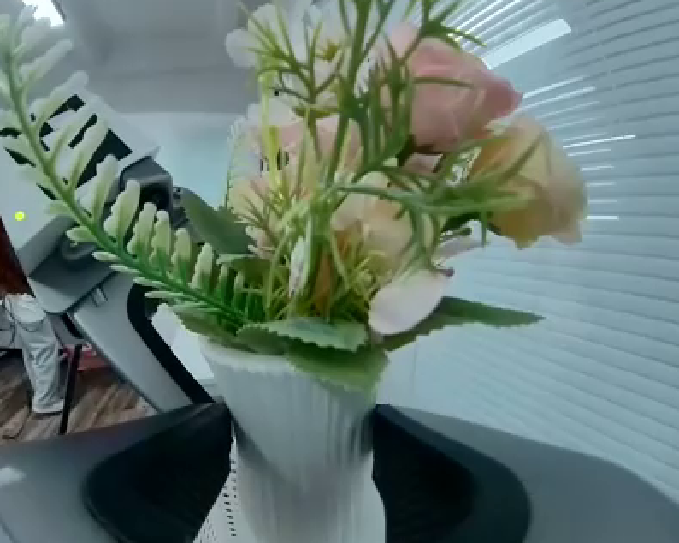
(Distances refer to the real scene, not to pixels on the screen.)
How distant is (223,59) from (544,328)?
353.5cm

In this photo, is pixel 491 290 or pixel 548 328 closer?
pixel 548 328

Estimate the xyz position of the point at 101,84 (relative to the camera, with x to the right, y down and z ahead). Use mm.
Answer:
(-2492, -2095, 1762)

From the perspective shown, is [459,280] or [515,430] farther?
[459,280]

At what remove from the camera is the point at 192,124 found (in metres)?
2.240

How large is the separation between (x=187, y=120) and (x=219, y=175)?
28.02 inches

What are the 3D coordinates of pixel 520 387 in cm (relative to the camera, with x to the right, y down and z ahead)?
(30.0, 18.4, 36.1)

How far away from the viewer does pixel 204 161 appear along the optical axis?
233.2 centimetres

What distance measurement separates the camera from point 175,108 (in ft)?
7.053

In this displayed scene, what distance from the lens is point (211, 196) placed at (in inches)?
94.37

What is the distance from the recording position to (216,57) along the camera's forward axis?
88.59 inches

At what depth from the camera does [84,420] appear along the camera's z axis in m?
1.115

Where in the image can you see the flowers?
(395, 177)

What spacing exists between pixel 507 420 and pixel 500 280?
0.242m

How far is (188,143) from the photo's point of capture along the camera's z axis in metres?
2.248

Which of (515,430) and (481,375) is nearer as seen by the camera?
(515,430)

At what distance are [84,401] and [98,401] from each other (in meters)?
0.124

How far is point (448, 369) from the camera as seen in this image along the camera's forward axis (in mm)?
503
